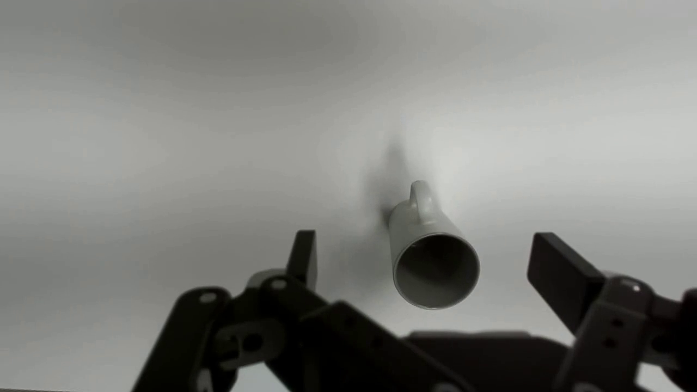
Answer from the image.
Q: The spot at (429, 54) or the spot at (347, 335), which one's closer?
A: The spot at (347, 335) is closest.
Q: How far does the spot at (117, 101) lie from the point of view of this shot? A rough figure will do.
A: That's 45 cm.
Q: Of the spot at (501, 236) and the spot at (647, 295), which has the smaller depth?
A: The spot at (647, 295), by the look of it.
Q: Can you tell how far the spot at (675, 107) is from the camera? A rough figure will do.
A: It's roughly 46 cm from the lens.
